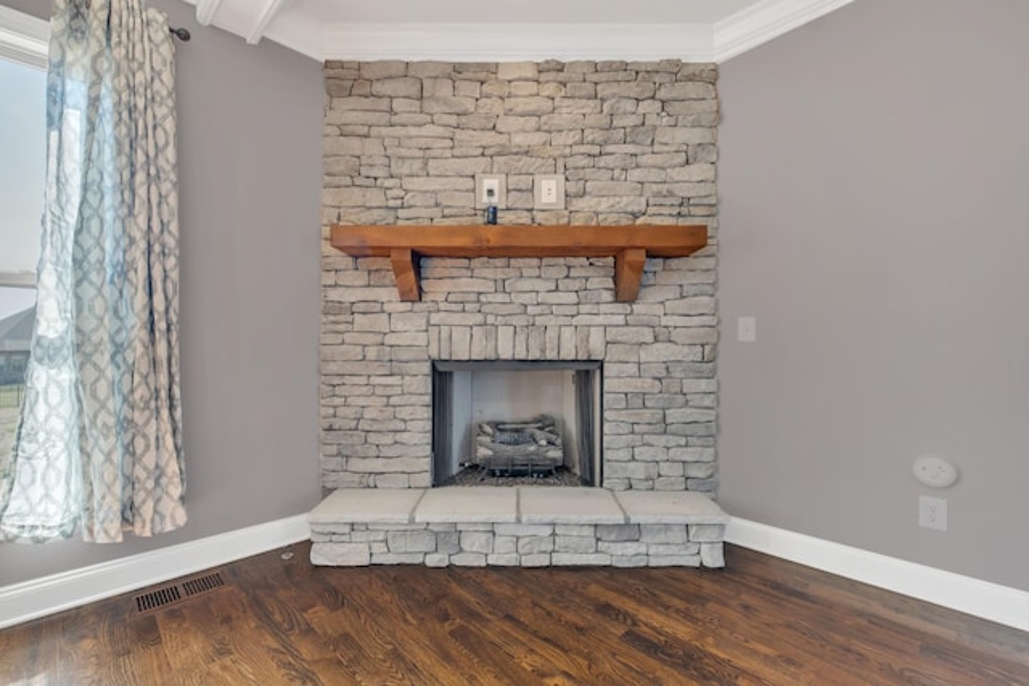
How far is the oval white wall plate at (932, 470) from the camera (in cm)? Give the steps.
Edges: (912, 471), (958, 471)
Physical size ~ 18.1 cm
Size in the image = 958 - 912 = 46 px
Focal length ~ 430 px
Depth = focal length * physical size / size in the image = 430 * 18.1 / 46 = 169.2 cm
